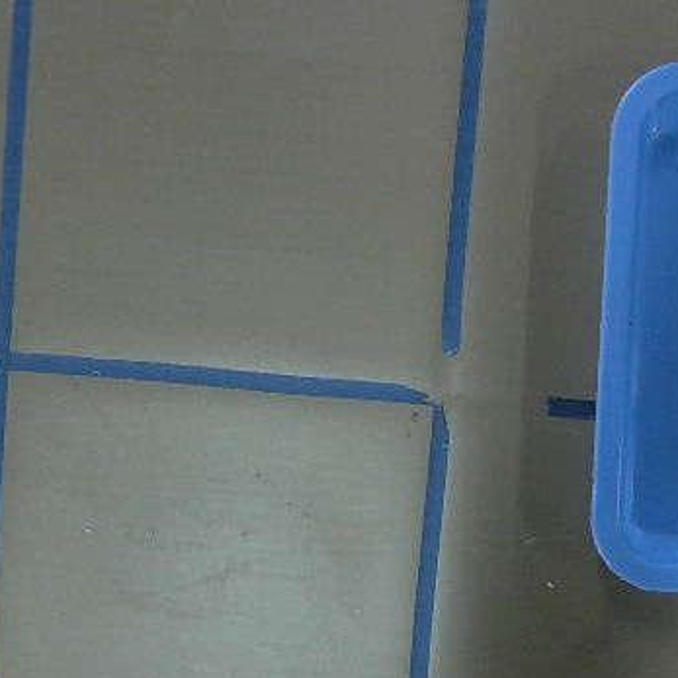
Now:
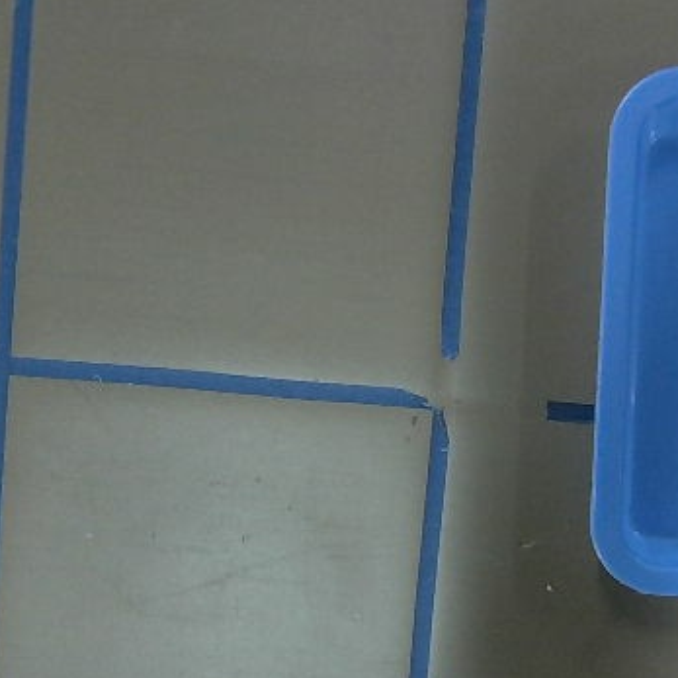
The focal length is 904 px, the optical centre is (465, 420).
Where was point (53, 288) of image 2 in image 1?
[53, 283]
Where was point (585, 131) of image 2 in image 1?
[587, 126]
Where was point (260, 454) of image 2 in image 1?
[261, 450]
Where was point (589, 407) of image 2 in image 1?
[590, 403]
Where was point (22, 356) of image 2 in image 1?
[21, 351]
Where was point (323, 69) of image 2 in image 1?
[324, 63]
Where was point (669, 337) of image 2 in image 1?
[671, 333]
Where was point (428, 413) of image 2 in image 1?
[429, 409]
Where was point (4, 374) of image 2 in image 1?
[4, 369]
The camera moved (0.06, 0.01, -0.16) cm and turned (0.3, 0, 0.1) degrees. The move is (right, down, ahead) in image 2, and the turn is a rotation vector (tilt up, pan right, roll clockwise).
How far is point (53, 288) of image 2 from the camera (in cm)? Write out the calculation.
Match in image 1: (53, 283)
Lens distortion: small
Corrected for the turn = (53, 283) rotated by (-0.3, 0, -0.1) degrees = (53, 289)
Shift in y = 289 - 288 = 1 px, too small to triangulate
Depth ≈ 49.0 cm
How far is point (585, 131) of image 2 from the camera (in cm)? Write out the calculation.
Match in image 1: (587, 126)
Lens distortion: small
Corrected for the turn = (587, 126) rotated by (-0.3, 0, -0.1) degrees = (586, 131)
Shift in x = 586 - 585 = 1 px, too small to triangulate
Depth ≈ 48.1 cm
